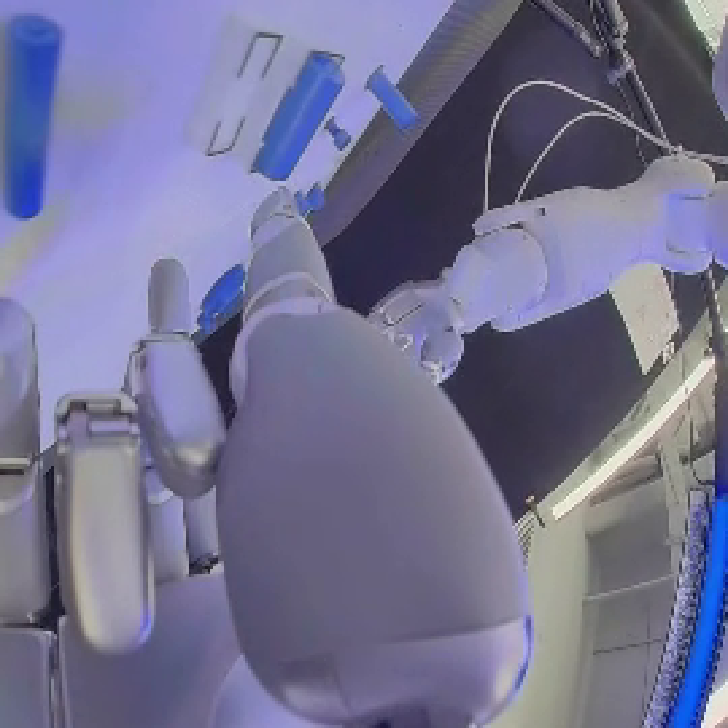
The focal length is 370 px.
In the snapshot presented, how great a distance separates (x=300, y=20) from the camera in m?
0.15

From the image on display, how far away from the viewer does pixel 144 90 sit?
101 mm

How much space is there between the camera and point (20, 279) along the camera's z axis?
4.08 inches

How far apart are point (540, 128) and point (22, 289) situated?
89.3 cm

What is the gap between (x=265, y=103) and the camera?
0.504ft

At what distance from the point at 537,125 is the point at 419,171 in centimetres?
27.9

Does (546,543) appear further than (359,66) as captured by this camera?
Yes

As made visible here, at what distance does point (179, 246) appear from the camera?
215 mm

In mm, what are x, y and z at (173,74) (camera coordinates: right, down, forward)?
(-66, -90, 108)

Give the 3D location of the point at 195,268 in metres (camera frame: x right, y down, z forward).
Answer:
(-0.133, -0.063, 0.266)

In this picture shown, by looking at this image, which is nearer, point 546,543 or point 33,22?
point 33,22

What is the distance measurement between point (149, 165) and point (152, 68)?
0.05 metres

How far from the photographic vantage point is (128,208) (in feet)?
0.46

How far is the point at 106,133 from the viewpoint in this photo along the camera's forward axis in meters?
0.10

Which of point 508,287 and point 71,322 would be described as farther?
point 508,287

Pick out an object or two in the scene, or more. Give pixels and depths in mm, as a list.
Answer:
- cylinder (31,114): 55 mm

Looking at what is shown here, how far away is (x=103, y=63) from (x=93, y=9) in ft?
0.06

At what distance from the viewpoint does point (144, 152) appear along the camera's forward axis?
0.12m
